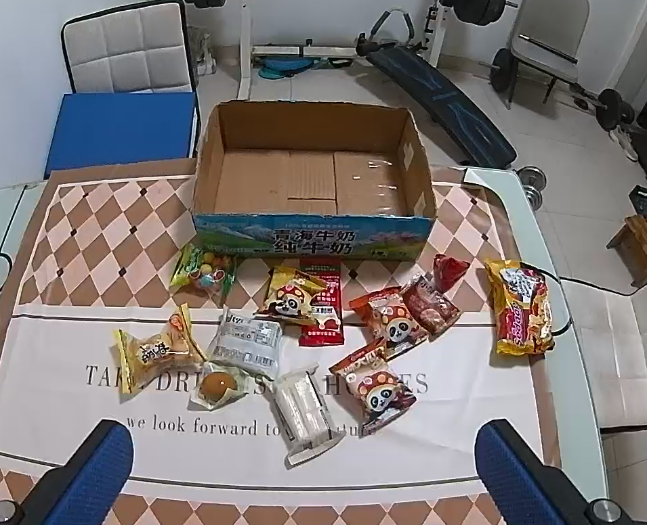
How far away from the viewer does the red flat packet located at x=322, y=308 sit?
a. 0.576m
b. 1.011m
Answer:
a
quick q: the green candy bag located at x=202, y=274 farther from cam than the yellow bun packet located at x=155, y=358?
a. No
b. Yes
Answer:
b
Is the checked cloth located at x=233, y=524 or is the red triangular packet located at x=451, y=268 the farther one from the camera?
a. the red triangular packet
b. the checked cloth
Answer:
a
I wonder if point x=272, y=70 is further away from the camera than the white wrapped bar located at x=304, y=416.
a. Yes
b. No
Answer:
a
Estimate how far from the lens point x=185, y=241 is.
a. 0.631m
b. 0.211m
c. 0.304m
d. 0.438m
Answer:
a
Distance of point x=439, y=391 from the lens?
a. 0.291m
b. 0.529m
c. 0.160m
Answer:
b
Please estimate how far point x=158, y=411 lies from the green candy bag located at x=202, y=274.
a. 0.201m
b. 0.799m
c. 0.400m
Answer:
a
